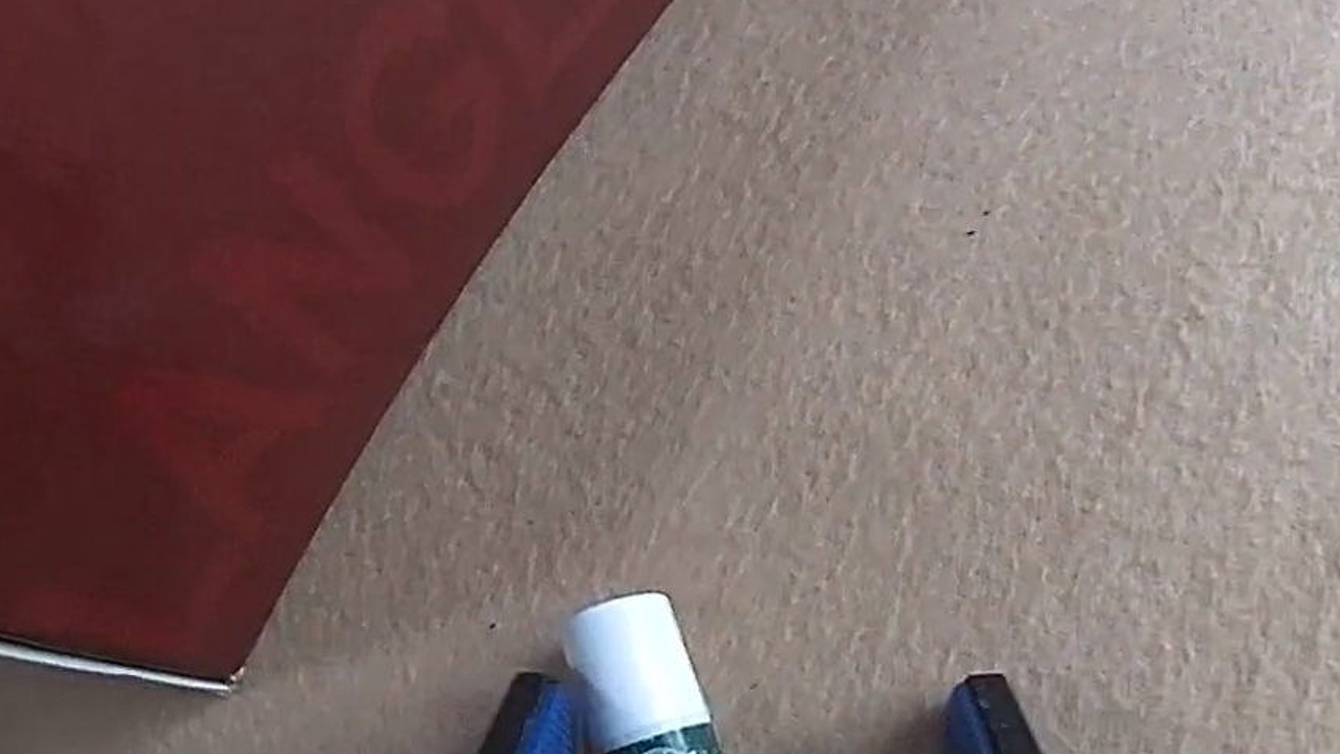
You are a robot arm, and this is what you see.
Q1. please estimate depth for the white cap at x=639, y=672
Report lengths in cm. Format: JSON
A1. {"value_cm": 11.8}

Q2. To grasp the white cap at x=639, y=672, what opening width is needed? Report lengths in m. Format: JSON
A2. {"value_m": 0.014}

